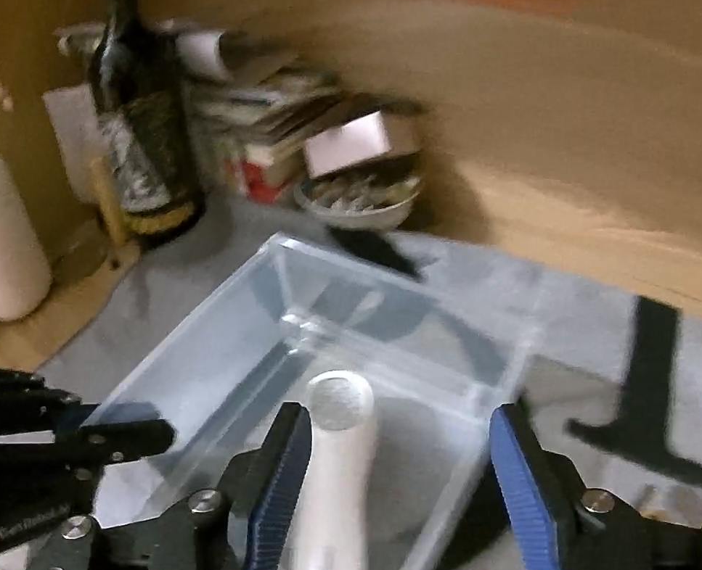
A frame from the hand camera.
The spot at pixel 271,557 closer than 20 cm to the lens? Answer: Yes
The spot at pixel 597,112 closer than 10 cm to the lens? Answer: No
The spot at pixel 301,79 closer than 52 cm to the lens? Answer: Yes
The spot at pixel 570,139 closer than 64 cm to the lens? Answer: Yes
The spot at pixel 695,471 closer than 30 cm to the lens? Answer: Yes
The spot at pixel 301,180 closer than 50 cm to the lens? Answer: Yes
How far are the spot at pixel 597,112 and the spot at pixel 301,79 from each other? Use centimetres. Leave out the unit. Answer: 24
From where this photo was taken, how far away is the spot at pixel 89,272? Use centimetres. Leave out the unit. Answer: 37
